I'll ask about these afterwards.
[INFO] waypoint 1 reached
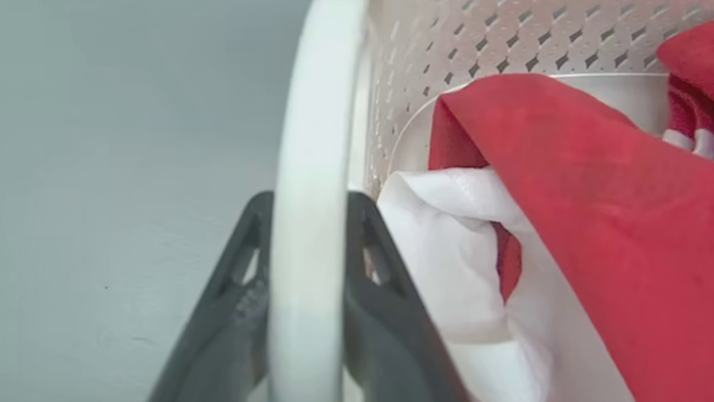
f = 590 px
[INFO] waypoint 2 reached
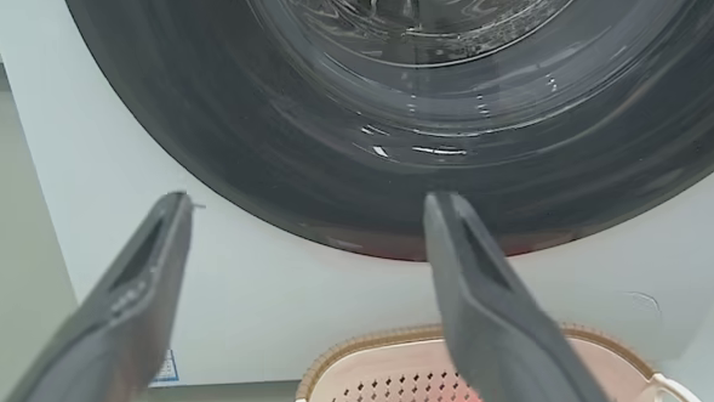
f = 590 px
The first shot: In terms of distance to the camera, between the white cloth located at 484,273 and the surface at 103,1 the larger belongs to the surface at 103,1.
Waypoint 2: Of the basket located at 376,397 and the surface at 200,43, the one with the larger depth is the basket located at 376,397.
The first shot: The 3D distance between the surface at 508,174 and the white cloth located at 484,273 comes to 0.033 m.
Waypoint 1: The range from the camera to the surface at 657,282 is 0.154 m.
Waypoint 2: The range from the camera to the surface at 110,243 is 0.450 m.
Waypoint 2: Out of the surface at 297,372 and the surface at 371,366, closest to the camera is the surface at 371,366.
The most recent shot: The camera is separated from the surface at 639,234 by 0.524 m.
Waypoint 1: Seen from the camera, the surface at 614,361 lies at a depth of 0.162 m.
